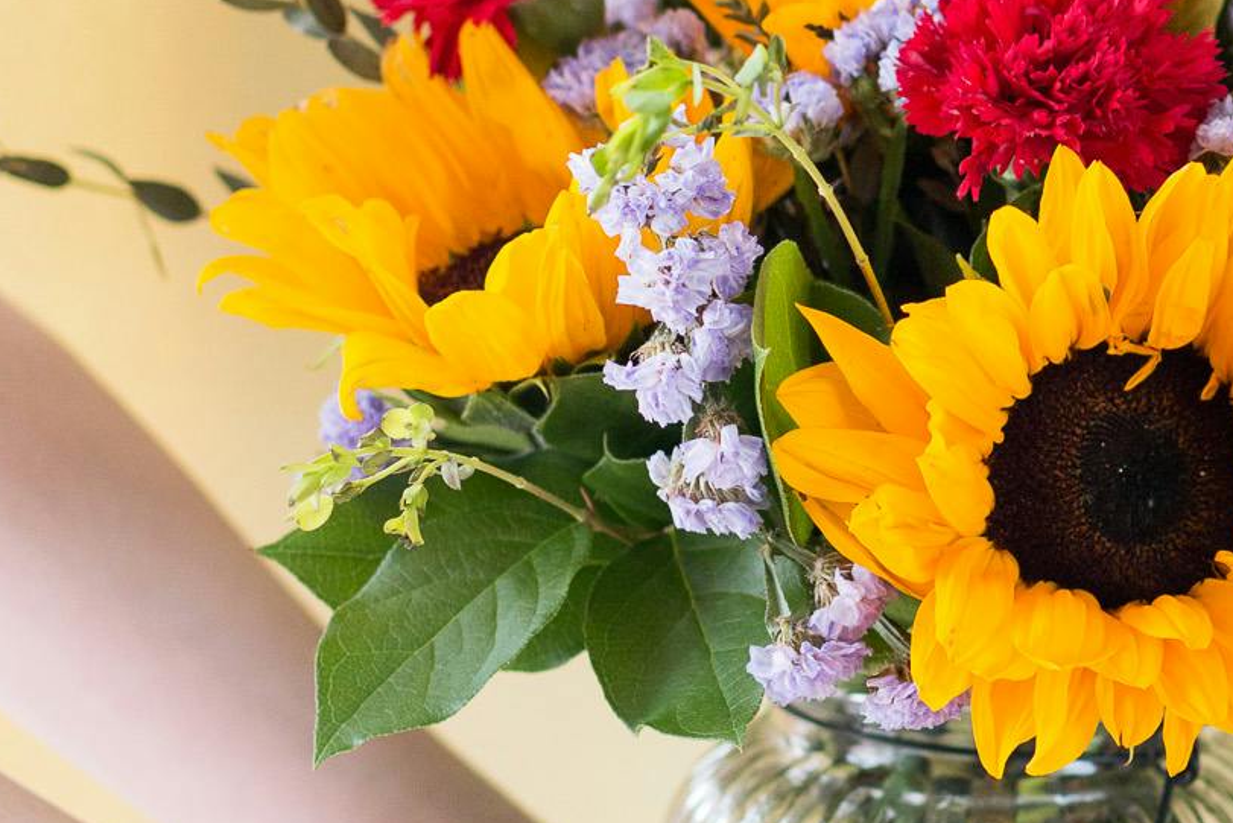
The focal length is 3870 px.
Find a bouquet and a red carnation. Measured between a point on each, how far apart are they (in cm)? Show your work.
Bouquet: at (1057, 288), depth ≈ 74.4 cm
Red carnation: at (1060, 69), depth ≈ 74.9 cm
Gap in the image plane ≈ 4.3 cm
Depth gap = 74.9 - 74.4 = 0.5 cm
Distance = sqrt(gap in the image plane^2 + depth gap^2) = sqrt(4.3^2 + 0.5^2) = 4.3 cm
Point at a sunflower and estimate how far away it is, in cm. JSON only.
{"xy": [1142, 463], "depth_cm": 76.3}
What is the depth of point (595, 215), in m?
0.75
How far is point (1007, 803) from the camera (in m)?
0.87
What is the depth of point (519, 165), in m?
0.83
